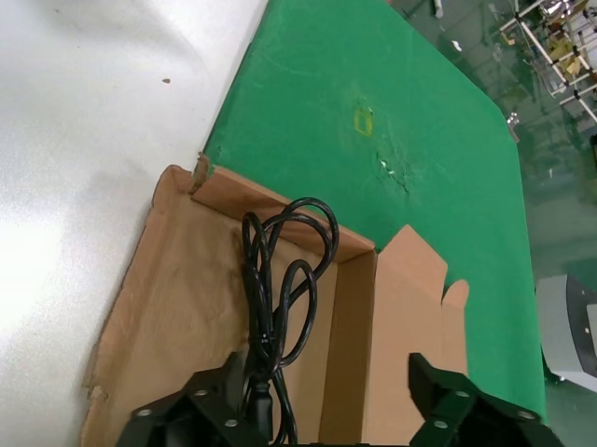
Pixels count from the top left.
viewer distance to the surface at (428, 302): 17.3 in.
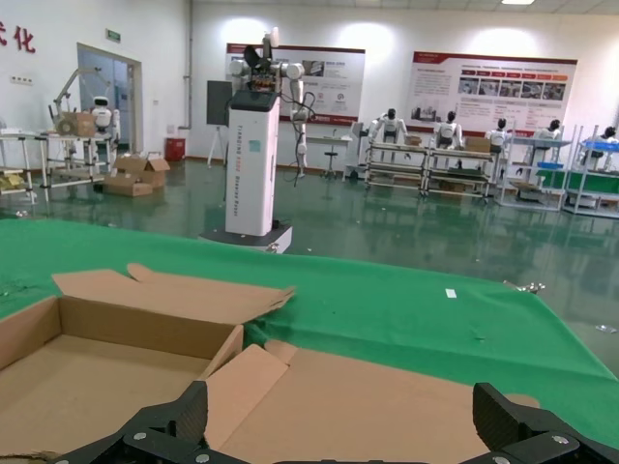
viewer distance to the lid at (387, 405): 15.7 in.
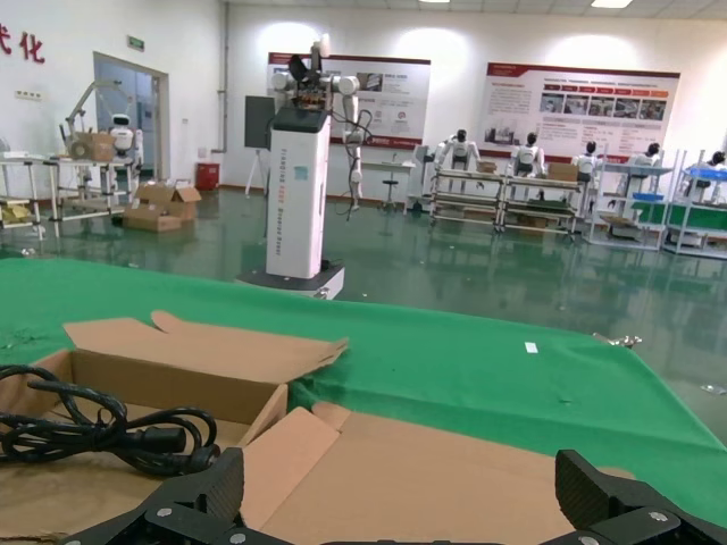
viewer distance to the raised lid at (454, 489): 14.8 in.
